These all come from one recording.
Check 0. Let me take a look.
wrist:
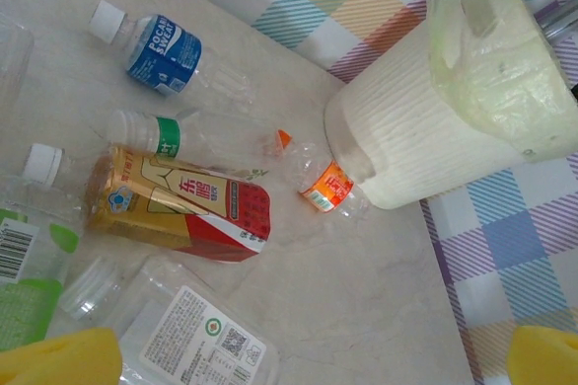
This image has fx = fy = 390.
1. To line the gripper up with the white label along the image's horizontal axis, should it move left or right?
left
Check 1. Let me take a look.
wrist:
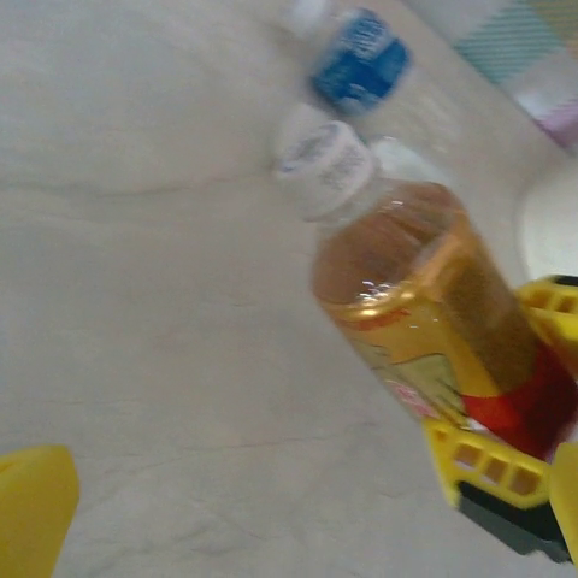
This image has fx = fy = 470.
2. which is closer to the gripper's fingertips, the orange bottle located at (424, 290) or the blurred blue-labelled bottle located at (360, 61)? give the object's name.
orange bottle
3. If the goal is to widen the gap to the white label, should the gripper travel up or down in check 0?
up
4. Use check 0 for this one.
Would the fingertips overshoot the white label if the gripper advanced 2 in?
no
